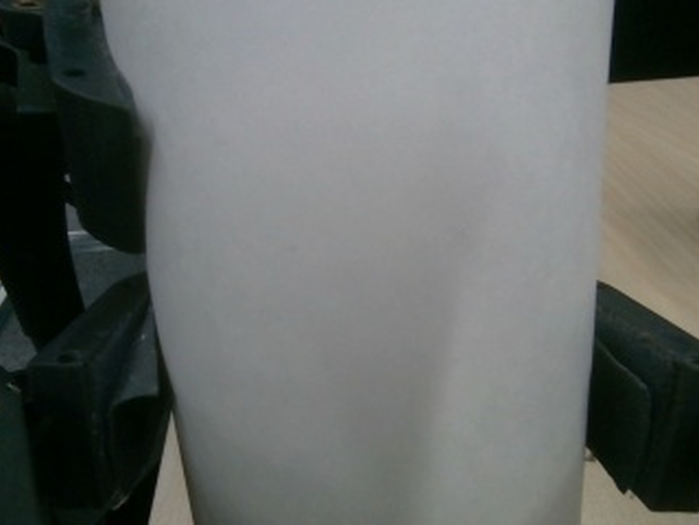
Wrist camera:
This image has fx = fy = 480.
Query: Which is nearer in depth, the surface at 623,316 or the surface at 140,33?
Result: The surface at 140,33.
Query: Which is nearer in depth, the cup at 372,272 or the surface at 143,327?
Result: The cup at 372,272.
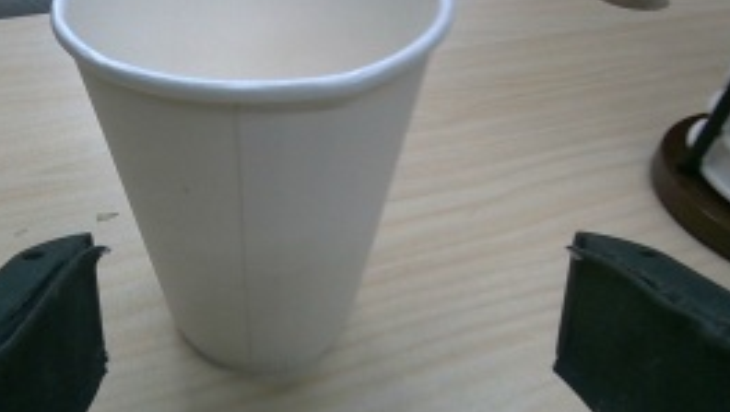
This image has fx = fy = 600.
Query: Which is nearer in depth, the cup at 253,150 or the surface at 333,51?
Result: The cup at 253,150.
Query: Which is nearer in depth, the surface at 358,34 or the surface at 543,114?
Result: The surface at 358,34.
